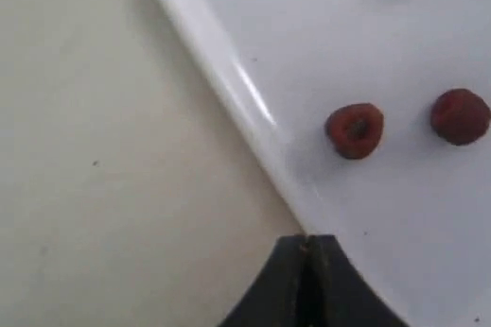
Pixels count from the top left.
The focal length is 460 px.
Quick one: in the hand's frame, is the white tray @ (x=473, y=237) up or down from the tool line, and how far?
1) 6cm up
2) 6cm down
2) 6cm down

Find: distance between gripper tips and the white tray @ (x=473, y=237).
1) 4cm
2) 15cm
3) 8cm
2) 15cm

